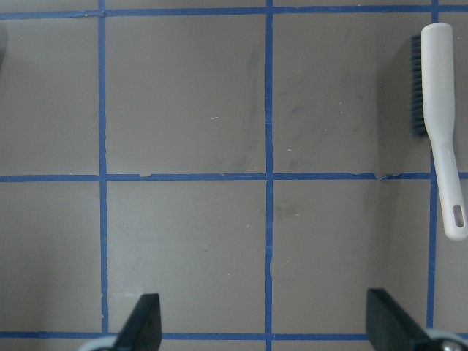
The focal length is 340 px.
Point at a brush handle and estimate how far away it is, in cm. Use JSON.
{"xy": [436, 36], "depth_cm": 43.0}
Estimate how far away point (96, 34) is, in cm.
49.2
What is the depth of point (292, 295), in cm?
50.2
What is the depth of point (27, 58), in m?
0.49
